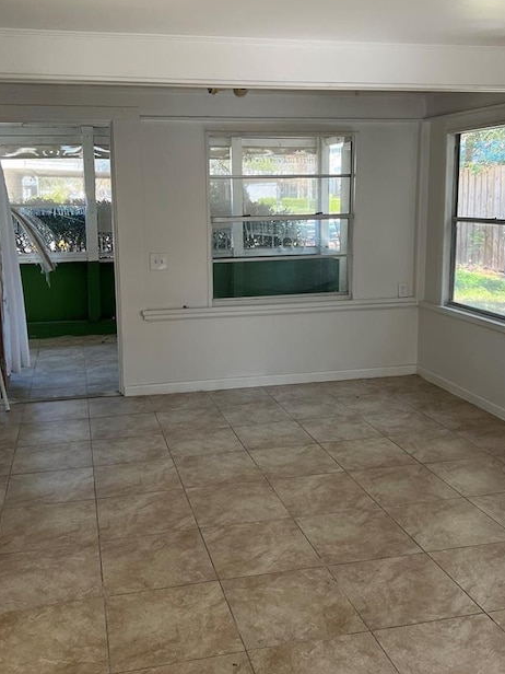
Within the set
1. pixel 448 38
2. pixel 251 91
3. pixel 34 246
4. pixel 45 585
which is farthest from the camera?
pixel 34 246

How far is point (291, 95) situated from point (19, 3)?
116 inches

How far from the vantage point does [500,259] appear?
475 cm

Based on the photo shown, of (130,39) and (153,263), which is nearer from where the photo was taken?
(130,39)

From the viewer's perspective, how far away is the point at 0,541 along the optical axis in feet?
10.3

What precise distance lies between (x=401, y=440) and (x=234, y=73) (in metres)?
2.45

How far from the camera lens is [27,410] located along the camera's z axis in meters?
5.05

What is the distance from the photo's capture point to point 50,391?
5562 millimetres

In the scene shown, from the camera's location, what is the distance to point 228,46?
10.7 feet

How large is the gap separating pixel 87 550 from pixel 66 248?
17.0ft

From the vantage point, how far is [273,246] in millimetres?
5525

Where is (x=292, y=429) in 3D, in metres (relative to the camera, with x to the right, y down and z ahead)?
(0.27, 0.62, 4.59)

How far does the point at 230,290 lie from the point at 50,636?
341 centimetres

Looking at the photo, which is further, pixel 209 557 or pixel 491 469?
pixel 491 469

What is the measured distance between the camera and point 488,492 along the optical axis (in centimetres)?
362

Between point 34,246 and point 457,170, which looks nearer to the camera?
point 457,170

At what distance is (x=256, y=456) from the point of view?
4.13 m

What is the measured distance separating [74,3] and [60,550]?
7.56 ft

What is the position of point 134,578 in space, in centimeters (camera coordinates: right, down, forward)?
(-49, 100, 284)

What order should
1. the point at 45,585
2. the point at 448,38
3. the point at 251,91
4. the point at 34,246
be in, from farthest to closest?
the point at 34,246
the point at 251,91
the point at 448,38
the point at 45,585

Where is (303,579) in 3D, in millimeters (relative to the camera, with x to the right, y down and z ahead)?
(208, 992, 2824)

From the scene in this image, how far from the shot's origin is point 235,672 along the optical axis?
229 cm

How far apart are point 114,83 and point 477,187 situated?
2881mm
